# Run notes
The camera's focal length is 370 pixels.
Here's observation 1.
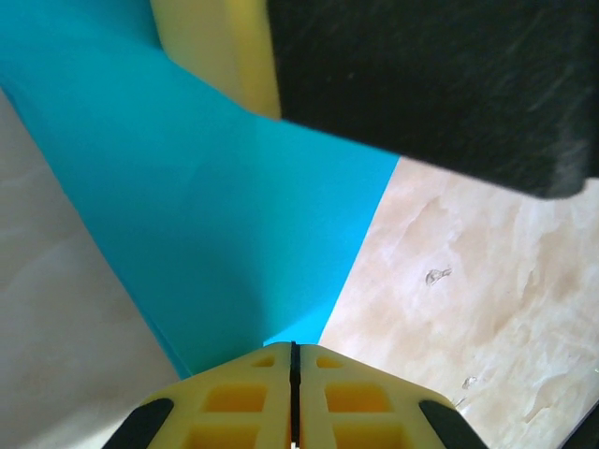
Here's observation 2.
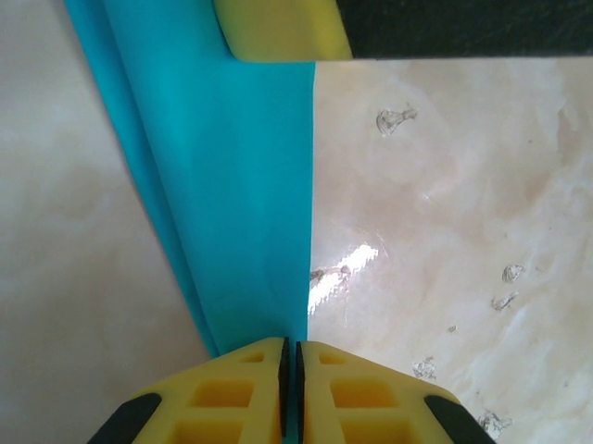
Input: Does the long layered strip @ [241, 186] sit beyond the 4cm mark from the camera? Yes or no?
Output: yes
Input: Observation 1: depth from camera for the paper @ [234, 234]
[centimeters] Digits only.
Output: 8.9
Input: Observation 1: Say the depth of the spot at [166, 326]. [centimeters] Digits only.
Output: 8.7
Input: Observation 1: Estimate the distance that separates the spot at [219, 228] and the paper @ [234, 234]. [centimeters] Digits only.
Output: 0.4
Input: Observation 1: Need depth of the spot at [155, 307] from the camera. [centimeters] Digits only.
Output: 8.4
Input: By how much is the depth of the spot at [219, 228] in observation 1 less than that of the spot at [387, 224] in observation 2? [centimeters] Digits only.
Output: 2.0
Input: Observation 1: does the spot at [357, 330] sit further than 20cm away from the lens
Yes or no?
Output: no
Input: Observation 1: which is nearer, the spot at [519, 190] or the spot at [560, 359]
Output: spot at [519, 190]
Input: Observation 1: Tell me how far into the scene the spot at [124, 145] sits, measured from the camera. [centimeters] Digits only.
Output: 7.2
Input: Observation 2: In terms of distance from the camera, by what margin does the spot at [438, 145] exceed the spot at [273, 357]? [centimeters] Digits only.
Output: 3.3
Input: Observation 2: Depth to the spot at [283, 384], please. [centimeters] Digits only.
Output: 8.2
